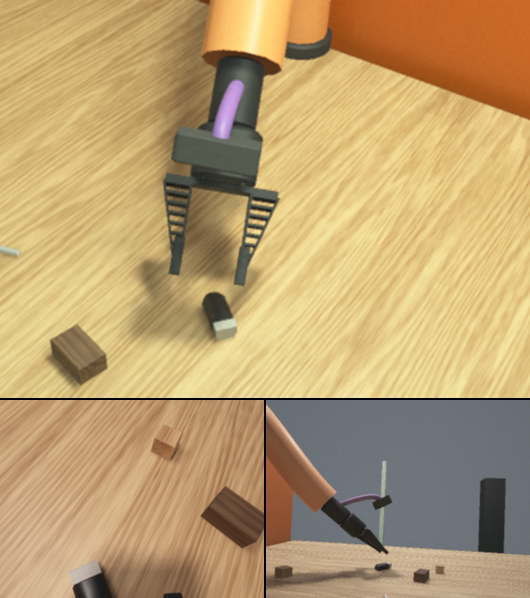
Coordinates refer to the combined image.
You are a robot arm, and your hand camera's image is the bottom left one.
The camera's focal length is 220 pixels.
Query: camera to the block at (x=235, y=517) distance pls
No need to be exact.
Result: about 7in
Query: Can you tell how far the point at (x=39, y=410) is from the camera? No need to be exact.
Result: about 9in
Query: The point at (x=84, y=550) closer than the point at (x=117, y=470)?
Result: yes
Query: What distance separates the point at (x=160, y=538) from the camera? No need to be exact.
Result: about 7in
